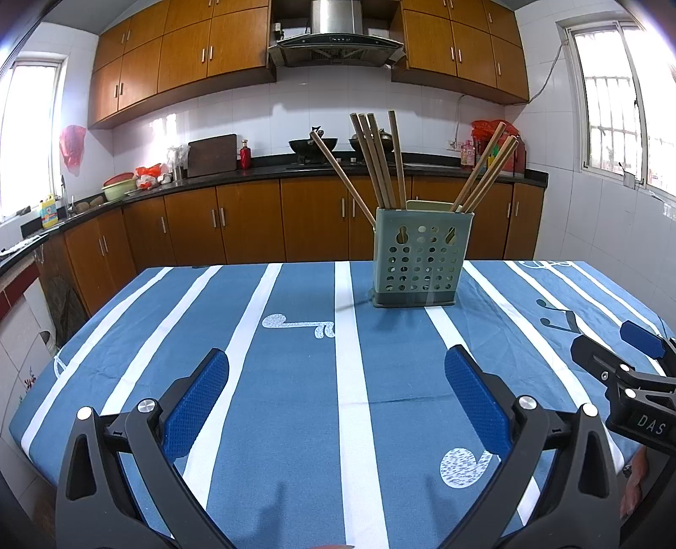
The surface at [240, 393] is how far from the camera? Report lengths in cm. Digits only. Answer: 22.8
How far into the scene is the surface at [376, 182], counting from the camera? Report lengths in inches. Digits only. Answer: 11.0
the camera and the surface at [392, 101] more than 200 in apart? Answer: No.
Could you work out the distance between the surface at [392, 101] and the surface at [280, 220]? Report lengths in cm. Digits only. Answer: 128.7
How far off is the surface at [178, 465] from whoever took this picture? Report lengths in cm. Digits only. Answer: 14.4
